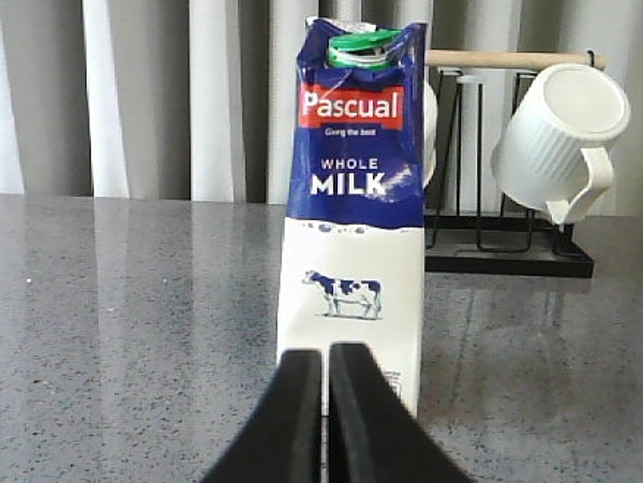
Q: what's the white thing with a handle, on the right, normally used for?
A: Drinking hot drinks
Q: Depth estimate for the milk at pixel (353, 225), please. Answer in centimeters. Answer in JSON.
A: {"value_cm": 33.4}
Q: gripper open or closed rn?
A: Looks closed, or very nearly
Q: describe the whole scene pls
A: A blue and white carton of Pascual whole milk stands on a speckled grey countertop, just beyond the dark gripper fingers. Behind it to the right is a black wire rack with a wooden bar and a white mug hanging at an angle. Pale vertical folds, like a curtain or blinds, fill the background.
